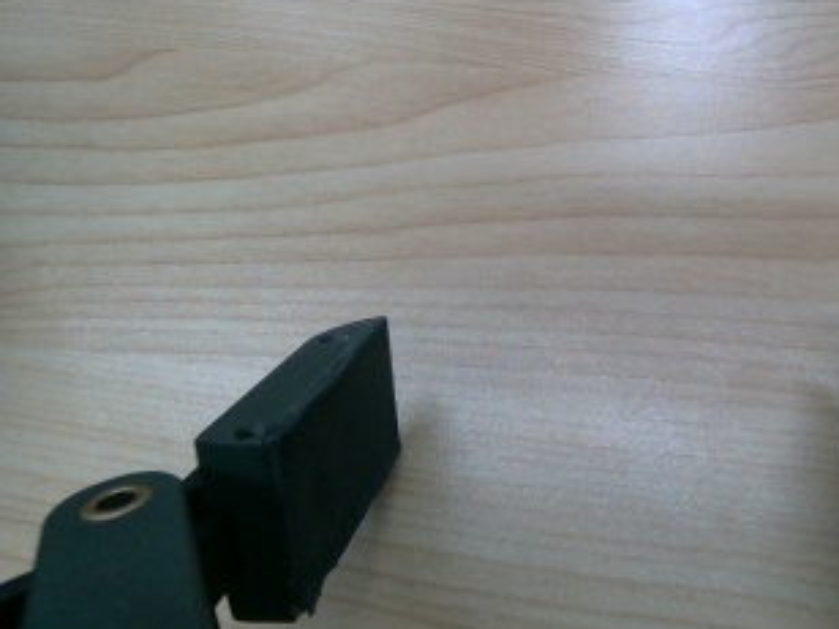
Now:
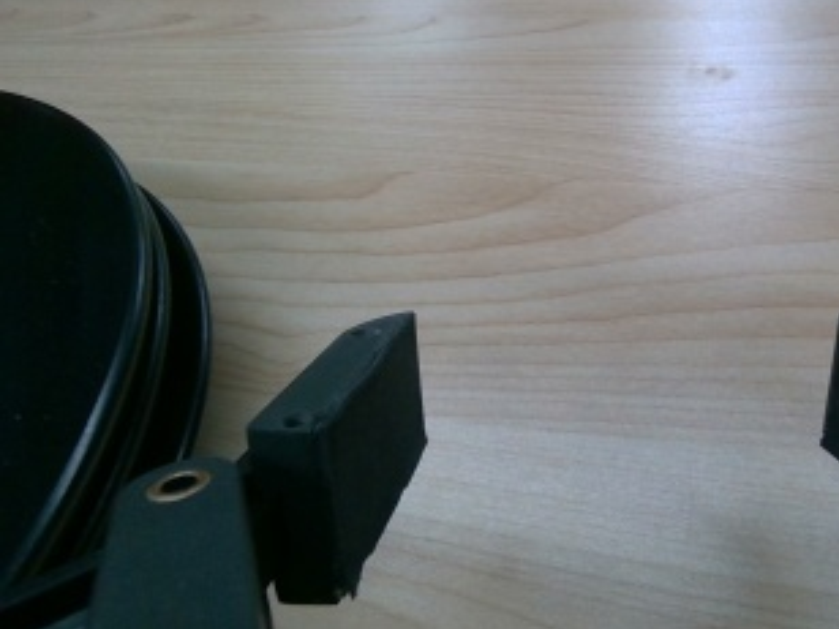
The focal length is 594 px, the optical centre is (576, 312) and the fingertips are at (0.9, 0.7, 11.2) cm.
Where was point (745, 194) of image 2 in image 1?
[582, 80]
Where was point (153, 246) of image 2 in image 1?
out of view
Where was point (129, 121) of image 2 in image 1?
out of view
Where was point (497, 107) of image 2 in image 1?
out of view
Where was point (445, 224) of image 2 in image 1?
[204, 114]
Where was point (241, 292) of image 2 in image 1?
out of view
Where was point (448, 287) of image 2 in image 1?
[191, 191]
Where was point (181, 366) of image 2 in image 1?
out of view
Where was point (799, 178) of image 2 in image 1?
[651, 62]
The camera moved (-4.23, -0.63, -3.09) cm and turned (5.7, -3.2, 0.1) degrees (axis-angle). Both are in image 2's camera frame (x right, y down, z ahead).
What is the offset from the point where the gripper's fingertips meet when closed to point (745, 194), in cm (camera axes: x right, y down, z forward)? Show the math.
Match in image 1: (582, 80)
Lens distortion: small
Without the rotation = (582, 80) rotated by (-5.7, 3.2, -0.1) degrees = (614, 145)
Disparity in x = 614 − 745 = -131 px
Pixels from centre = 614 − 576 = 38 px
Depth = (focal length × move right − pixels from centre × move ahead) ÷ disparity = (594 × (-4.23) − 38 × (-3.09)) ÷ (-131) = (-2512.62 − (-117.42)) ÷ (-131) = -2395.2 ÷ (-131) = 18.3 cm
Right of the camera = (x − centre x) × depth ÷ focal length = (745 − 576) × 18.3 ÷ 594 = 5.2 cm
Down from the camera = (y − centre y) × depth ÷ focal length = (194 − 312) × 18.3 ÷ 594 = -3.6 cm
From the fingertips = (right, down, depth) − fingertips = (5.2, -3.6, 18.3) − (0.9, 0.7, 11.2) = (4.3, -4.3, 7.1) cm
Between the fingers? no
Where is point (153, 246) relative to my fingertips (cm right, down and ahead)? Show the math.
Match in image 1: out of view, so can't triangulate
Estimated depth ≈ 12.2 cm
Right of the camera = (x − centre x) × depth ÷ focal length = (153 − 576) × 12.2 ÷ 594 = -8.7 cm
Down from the camera = (y − centre y) × depth ÷ focal length = (246 − 312) × 12.2 ÷ 594 = -1.4 cm
From the fingertips = (right, down, depth) − fingertips = (-8.7, -1.4, 12.2) − (0.9, 0.7, 11.2) = (-9.6, -2.1, 1.0) cm
Between the fingers? no
